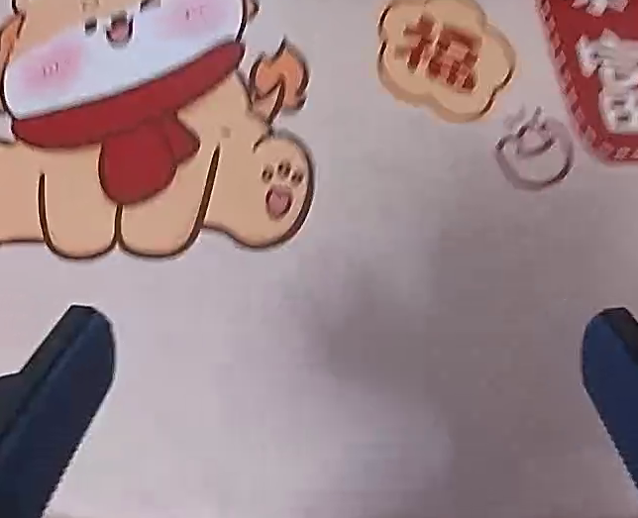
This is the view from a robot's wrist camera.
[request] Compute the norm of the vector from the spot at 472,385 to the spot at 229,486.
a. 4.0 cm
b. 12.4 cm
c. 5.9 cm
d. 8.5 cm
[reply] b
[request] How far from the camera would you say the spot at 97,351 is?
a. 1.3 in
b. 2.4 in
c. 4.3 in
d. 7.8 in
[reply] c
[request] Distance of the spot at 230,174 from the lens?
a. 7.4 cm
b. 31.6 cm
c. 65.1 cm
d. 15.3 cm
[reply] b
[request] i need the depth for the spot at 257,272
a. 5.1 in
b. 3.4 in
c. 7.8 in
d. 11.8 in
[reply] d
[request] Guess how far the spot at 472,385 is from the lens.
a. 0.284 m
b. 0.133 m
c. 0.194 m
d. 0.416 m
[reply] a
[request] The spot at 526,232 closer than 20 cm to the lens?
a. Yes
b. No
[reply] b
